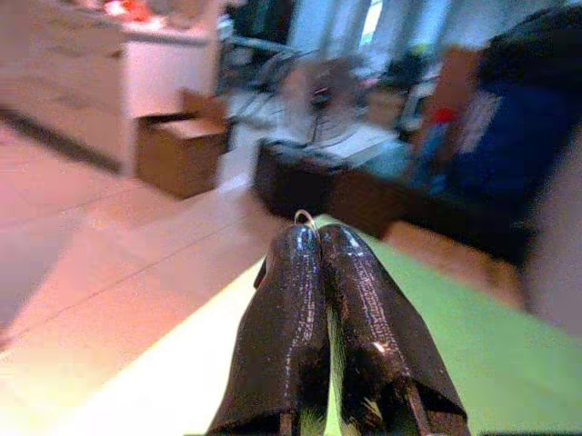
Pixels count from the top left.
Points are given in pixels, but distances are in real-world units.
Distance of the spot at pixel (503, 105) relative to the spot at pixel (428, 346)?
107.2 centimeters
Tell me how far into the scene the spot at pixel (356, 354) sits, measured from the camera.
6.0 centimeters
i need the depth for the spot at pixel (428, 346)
6.2 centimeters
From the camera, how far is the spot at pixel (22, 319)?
91.6 centimeters
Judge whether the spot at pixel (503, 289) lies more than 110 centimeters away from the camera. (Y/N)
N
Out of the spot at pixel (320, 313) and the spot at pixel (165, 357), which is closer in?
The spot at pixel (320, 313)
